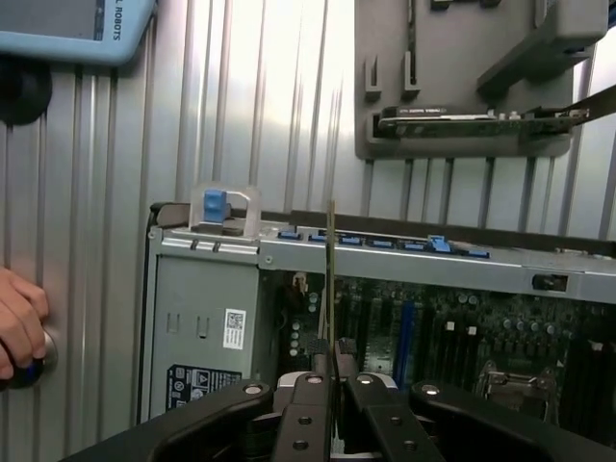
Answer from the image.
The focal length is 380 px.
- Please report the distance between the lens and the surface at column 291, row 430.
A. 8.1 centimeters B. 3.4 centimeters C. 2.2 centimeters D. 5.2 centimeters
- A. 8.1 centimeters
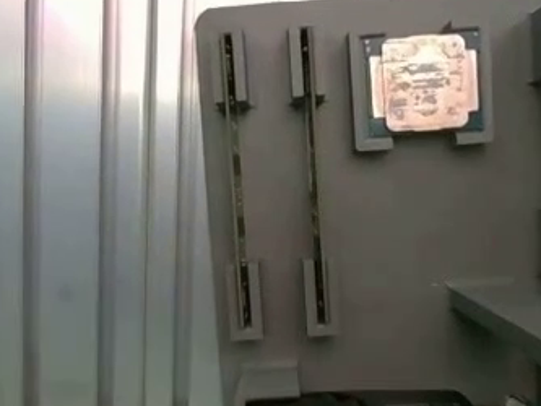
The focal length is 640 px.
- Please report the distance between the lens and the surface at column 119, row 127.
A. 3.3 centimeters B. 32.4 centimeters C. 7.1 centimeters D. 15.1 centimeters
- B. 32.4 centimeters
